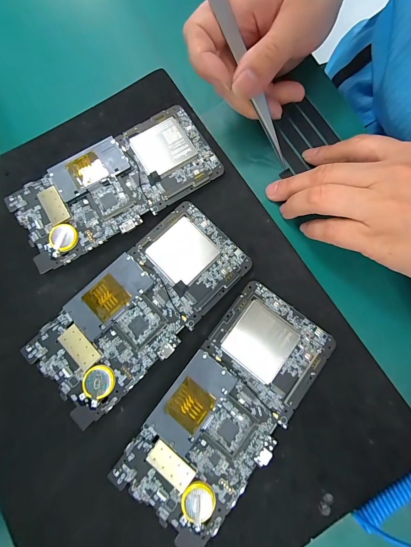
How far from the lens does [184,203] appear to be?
0.674 ft

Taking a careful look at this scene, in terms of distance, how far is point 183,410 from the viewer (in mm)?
181

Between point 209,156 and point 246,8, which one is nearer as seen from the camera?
point 246,8

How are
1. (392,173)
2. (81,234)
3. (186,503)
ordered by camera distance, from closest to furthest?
(392,173) → (186,503) → (81,234)

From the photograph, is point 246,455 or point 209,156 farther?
point 209,156

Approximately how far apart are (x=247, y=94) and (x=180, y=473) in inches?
9.69

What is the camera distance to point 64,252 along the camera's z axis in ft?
0.66

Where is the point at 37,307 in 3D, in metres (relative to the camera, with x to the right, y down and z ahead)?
(-0.122, 0.023, 0.203)

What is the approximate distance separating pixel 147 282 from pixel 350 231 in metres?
0.14

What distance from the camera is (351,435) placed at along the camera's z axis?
184 mm

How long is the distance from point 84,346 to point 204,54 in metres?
0.20

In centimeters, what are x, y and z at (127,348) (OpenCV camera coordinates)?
(-5.3, 4.9, 18.9)

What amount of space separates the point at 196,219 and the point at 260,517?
200 millimetres

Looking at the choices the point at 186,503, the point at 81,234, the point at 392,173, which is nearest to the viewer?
the point at 392,173

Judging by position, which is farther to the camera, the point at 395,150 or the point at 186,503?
the point at 186,503

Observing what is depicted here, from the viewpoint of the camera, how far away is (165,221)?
20.3cm

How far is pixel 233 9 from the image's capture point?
14.9cm

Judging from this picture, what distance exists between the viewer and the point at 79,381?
18.6 centimetres

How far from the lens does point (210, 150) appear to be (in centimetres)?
20.7

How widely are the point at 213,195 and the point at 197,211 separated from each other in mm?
19

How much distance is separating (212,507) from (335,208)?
0.19m

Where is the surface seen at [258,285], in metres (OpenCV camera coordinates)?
(0.039, 0.007, 0.195)

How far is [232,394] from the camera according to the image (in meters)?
0.18
